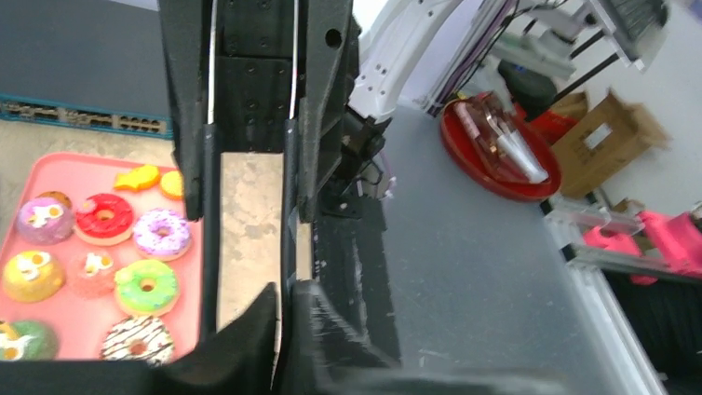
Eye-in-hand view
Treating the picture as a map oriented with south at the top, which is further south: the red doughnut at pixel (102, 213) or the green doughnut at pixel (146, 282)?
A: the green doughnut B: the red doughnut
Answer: B: the red doughnut
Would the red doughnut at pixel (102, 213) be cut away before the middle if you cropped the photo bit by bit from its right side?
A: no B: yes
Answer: A: no
